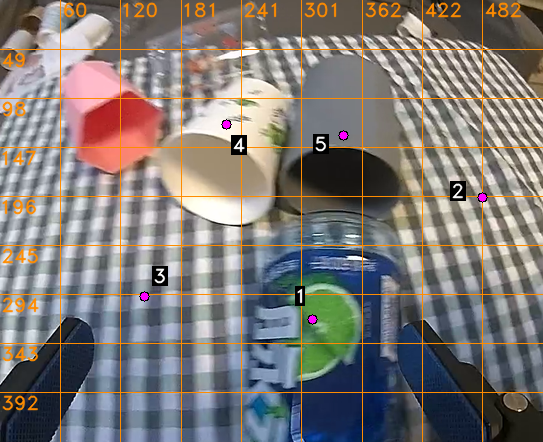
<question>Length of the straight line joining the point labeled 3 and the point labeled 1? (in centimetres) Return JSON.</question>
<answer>{"estimate_cm": 11.7}</answer>
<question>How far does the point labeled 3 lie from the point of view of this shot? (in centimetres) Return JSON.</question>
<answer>{"estimate_cm": 21.0}</answer>
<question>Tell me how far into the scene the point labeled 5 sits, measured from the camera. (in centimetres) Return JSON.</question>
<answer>{"estimate_cm": 18.7}</answer>
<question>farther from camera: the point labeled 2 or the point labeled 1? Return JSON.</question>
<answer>{"estimate": "point labeled 2"}</answer>
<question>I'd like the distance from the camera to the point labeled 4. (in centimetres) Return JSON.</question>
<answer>{"estimate_cm": 19.5}</answer>
